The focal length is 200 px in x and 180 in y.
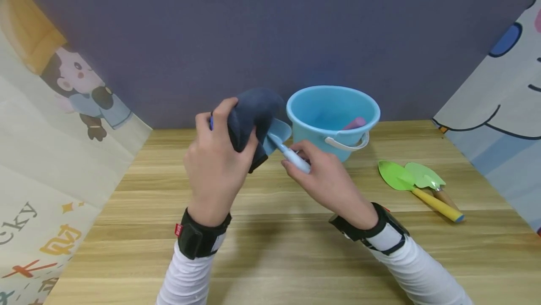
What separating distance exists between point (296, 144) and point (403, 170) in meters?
0.40

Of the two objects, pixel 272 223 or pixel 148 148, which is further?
pixel 148 148

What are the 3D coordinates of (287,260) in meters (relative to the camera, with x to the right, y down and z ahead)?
(0.039, 0.247, 0.405)

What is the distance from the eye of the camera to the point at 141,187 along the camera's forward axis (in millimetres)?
537

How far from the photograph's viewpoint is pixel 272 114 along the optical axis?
0.28 m

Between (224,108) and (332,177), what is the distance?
0.17 metres

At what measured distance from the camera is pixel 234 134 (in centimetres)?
24.6

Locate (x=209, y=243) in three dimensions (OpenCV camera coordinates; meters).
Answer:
(-0.075, 0.130, 0.254)

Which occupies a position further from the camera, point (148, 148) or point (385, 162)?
point (148, 148)

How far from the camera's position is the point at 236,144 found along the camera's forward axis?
25.7cm

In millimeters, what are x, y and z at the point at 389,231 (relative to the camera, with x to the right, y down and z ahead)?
(159, 115, 258)

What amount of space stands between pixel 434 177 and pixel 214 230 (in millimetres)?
564

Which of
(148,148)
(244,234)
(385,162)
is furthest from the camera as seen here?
(148,148)

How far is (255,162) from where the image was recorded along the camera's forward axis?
0.948ft

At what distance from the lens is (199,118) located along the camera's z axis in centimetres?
25.2

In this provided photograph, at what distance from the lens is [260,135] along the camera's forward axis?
29.6cm

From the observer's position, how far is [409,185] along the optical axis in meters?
0.51

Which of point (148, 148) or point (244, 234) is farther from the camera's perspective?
point (148, 148)

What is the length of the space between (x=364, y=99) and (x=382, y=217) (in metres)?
0.32

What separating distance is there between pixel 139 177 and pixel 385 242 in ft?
1.99

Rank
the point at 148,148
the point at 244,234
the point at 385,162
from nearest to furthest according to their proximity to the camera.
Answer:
1. the point at 244,234
2. the point at 385,162
3. the point at 148,148

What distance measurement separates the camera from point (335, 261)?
396 mm

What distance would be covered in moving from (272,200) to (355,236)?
250mm
